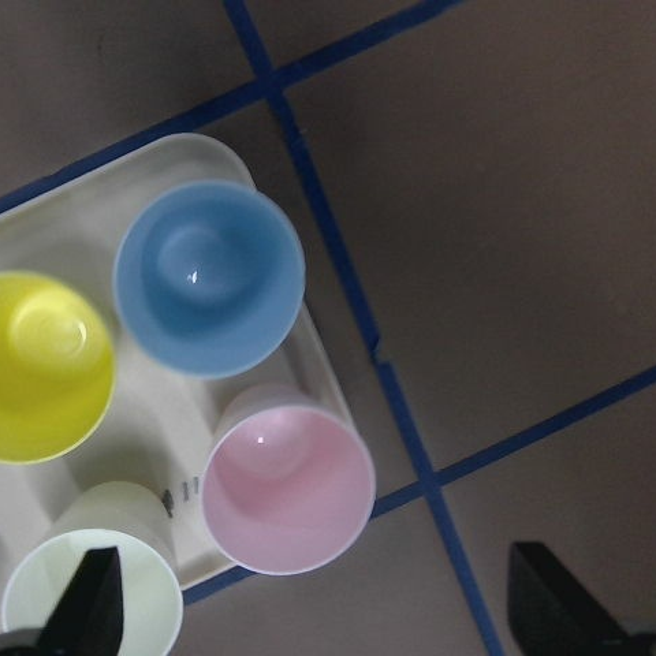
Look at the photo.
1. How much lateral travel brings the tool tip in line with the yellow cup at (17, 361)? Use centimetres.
left 14.0 centimetres
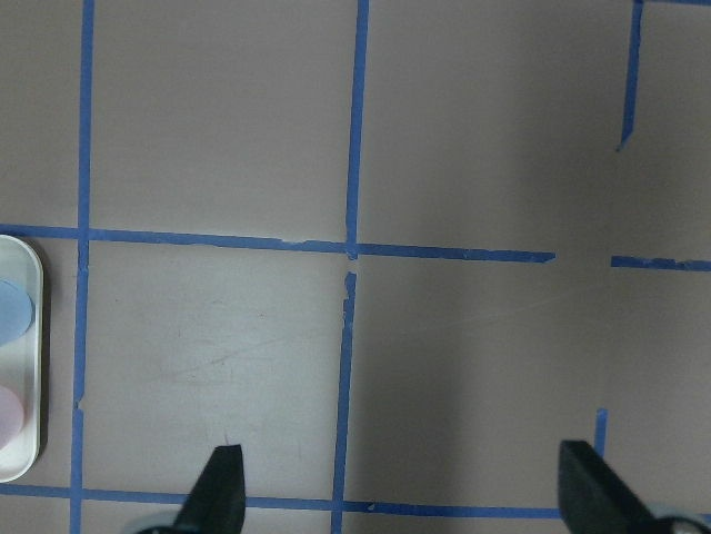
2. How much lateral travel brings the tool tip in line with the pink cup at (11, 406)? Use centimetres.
left 32.1 centimetres
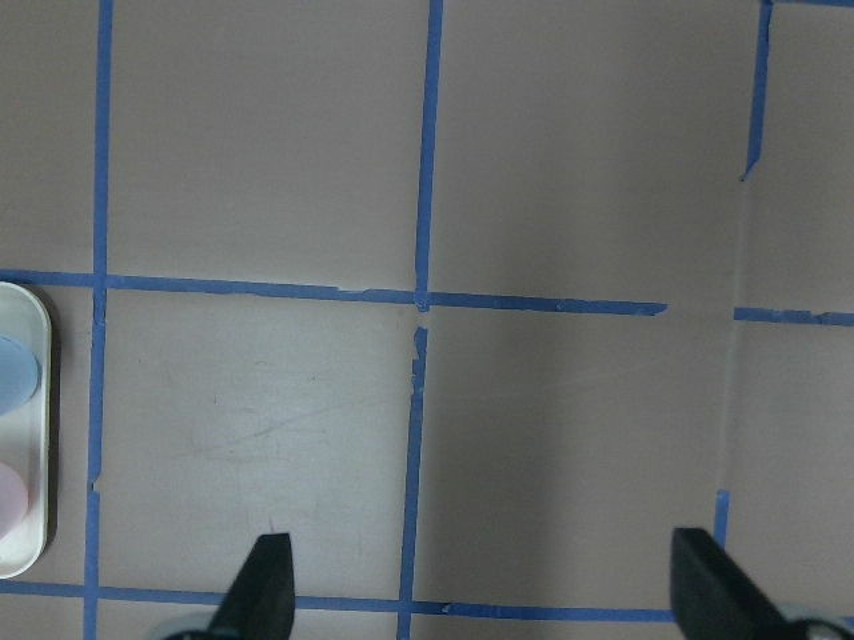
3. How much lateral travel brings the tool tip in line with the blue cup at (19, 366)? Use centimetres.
left 30.9 centimetres
